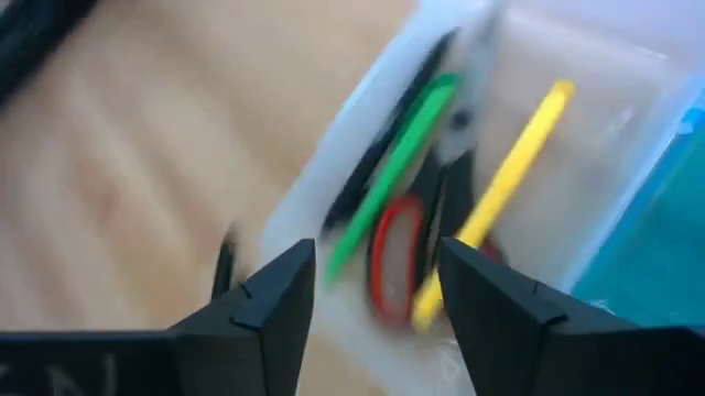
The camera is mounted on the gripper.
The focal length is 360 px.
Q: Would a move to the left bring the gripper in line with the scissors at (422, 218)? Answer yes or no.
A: No.
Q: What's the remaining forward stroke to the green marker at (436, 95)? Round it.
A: Approx. 11 cm.
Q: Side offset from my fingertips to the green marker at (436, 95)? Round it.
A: Maybe 4 cm to the right.
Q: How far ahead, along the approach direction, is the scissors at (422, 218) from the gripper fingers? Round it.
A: The scissors at (422, 218) is 9 cm ahead.
